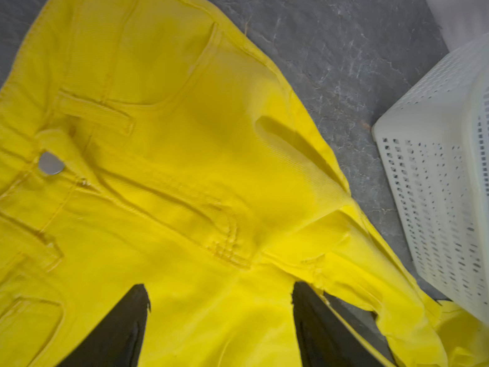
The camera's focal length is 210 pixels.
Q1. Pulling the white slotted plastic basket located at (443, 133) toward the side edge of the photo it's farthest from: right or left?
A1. left

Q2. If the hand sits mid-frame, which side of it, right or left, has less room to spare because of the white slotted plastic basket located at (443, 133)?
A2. right

